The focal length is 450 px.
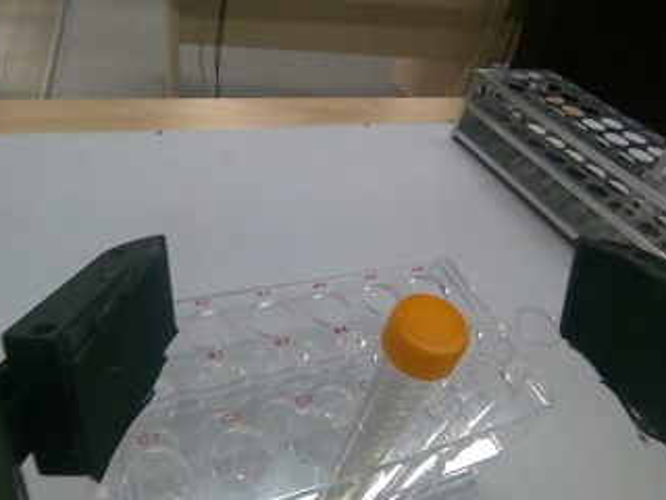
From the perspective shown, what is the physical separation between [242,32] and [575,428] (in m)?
1.486

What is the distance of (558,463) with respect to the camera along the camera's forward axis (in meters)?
0.229

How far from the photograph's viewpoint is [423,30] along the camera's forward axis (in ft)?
5.256

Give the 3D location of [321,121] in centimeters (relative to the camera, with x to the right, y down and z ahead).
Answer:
(-1.3, -13.7, 48.4)

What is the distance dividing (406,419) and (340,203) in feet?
0.770

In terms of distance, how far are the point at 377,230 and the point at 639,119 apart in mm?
1122

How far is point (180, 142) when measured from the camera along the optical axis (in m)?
0.373

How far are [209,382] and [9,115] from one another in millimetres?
384

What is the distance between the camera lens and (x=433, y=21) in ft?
5.223

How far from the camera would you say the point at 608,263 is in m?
0.089

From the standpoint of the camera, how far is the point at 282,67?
89.06 inches

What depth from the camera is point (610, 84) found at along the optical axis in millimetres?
1180

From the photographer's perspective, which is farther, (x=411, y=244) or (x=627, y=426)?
(x=411, y=244)

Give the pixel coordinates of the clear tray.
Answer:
[296,415]

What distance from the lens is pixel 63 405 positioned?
61 millimetres

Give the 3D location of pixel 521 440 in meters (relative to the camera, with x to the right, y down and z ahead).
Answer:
(0.097, 0.098, 0.234)

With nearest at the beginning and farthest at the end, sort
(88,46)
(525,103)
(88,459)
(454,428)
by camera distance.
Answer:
(88,459), (454,428), (525,103), (88,46)
